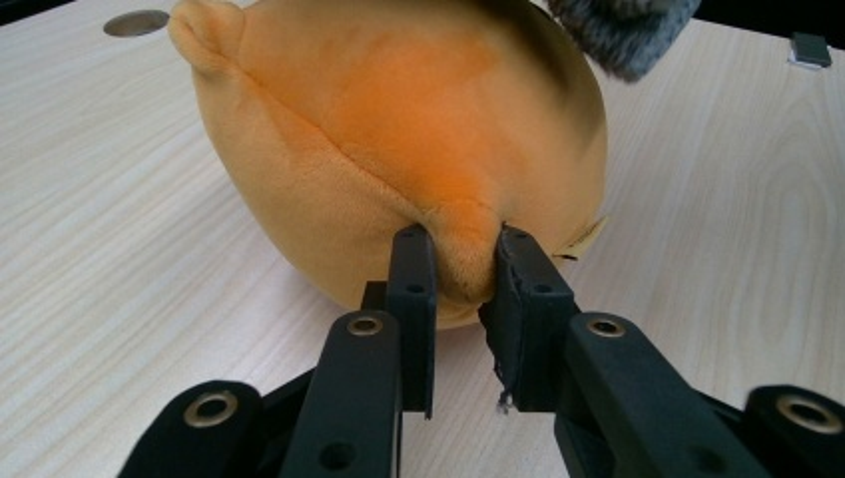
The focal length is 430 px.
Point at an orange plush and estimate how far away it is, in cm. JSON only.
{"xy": [399, 140], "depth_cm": 11.8}
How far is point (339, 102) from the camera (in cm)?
12.2
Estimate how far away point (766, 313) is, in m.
0.172
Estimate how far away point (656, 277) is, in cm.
18.4
